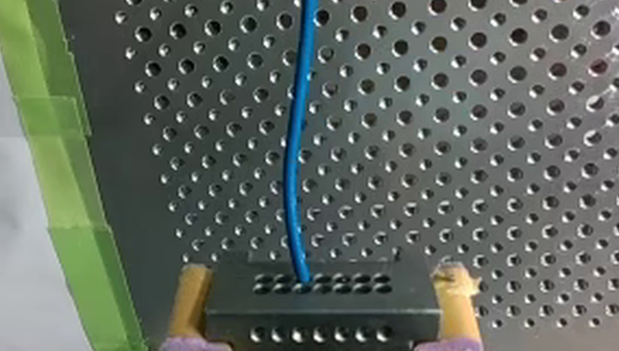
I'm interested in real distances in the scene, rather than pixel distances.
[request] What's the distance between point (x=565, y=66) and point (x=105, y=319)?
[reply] around 13.5 in
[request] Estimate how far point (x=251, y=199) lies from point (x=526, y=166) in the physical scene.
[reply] around 6.4 in
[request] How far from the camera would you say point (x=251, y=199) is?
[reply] around 16.0 in
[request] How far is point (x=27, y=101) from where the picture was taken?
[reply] around 15.1 in
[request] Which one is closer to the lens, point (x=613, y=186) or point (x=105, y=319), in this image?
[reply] point (x=613, y=186)
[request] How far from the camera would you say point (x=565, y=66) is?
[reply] around 13.1 in
